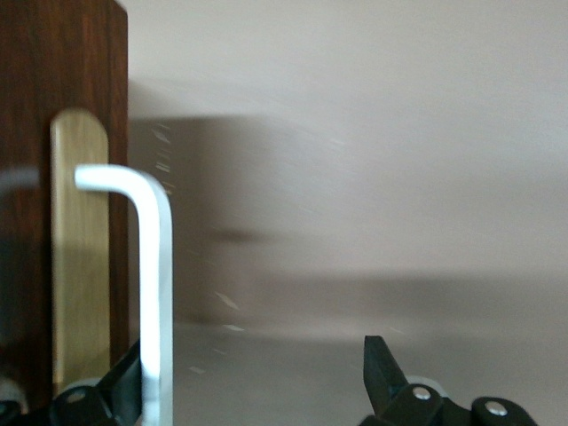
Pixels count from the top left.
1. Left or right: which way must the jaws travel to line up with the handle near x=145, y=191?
Left
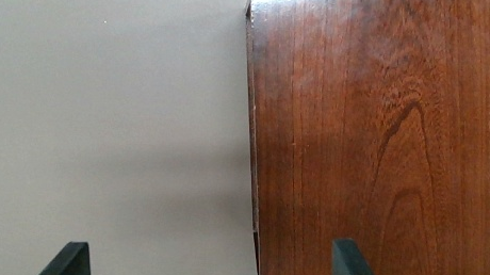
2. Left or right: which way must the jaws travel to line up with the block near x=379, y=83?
Right
